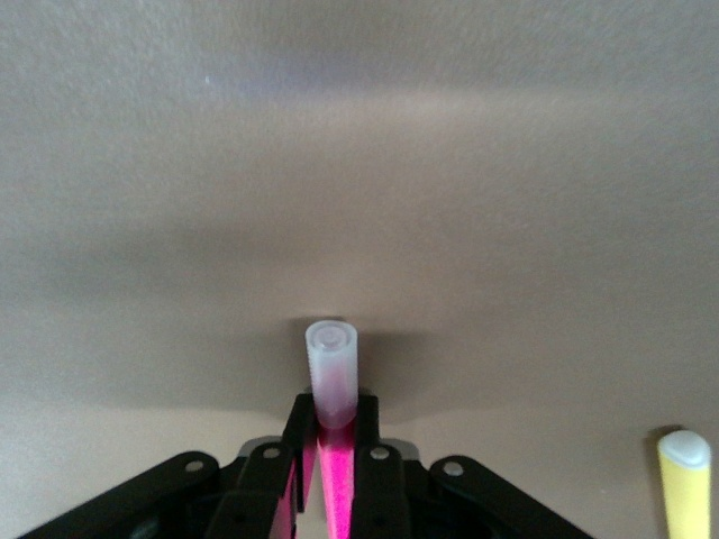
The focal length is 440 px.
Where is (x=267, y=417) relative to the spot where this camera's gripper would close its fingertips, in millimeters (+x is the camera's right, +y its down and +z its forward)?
(-26, -7, 2)

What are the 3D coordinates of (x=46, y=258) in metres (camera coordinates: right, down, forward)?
(-0.094, -0.005, 0.128)

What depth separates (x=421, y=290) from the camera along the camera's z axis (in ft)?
0.43

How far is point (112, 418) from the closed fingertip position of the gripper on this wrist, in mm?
88

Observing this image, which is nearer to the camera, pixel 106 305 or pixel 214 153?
pixel 214 153

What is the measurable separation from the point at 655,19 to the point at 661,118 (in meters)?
0.02

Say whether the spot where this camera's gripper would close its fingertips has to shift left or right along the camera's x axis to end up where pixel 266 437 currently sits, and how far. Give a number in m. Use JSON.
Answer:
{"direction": "left", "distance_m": 0.028}

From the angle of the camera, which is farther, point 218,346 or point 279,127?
point 218,346

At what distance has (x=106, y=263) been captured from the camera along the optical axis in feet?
0.42

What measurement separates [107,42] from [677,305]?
168 millimetres

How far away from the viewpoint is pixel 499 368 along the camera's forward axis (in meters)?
0.15

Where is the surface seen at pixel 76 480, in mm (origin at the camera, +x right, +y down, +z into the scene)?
(-130, 94, 196)

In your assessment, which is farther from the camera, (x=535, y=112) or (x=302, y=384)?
(x=302, y=384)

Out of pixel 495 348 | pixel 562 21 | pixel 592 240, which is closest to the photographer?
pixel 562 21

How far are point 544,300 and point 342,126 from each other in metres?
0.08

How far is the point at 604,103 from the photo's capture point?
99mm

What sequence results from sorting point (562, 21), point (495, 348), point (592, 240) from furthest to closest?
point (495, 348), point (592, 240), point (562, 21)

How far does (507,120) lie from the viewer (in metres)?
0.10

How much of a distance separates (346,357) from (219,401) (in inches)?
2.35

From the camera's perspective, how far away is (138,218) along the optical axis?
0.392ft

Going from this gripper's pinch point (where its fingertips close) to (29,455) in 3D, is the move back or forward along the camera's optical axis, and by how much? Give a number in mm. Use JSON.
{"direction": "forward", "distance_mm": 21}

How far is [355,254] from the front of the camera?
0.407 feet

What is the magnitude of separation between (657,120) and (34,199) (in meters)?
0.16

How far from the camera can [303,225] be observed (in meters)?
0.12

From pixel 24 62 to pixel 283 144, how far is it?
0.196 ft

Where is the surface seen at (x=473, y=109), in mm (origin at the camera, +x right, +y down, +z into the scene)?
(26, -38, 101)

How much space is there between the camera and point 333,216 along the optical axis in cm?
11.8
